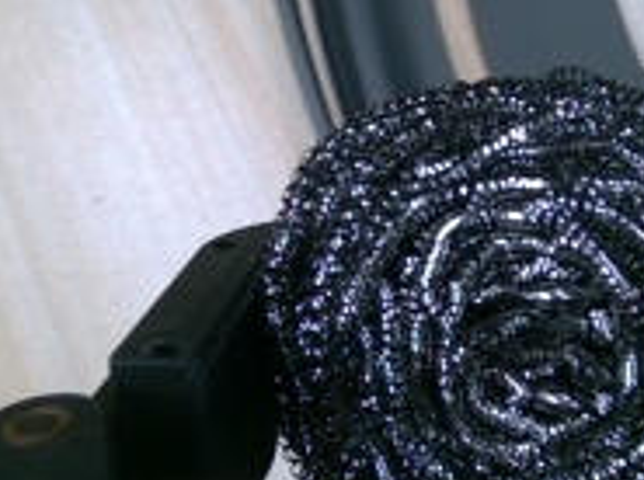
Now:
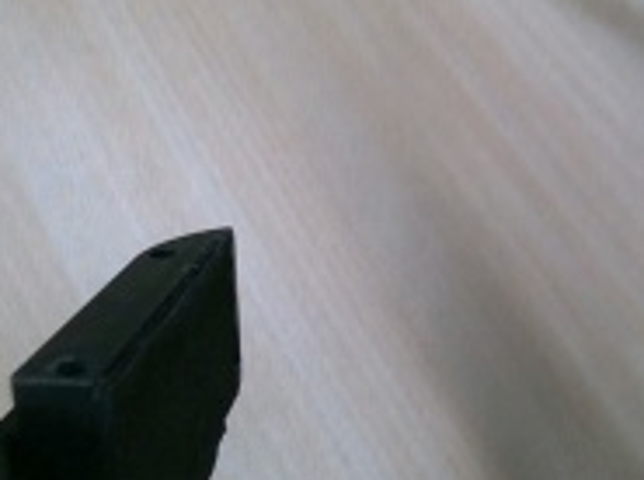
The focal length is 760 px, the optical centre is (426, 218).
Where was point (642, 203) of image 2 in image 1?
out of view
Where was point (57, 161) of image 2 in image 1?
out of view
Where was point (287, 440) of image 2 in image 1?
out of view
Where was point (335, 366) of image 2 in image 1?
out of view
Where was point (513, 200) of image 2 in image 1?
out of view
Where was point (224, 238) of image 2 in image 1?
on the gripper
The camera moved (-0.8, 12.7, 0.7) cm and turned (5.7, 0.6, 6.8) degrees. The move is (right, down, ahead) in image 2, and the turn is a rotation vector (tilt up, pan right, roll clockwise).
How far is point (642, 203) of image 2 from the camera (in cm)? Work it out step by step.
In image 1: out of view, so can't triangulate
Depth ≈ 14.9 cm
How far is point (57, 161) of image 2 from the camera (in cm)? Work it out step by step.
In image 1: out of view, so can't triangulate
Depth ≈ 16.6 cm
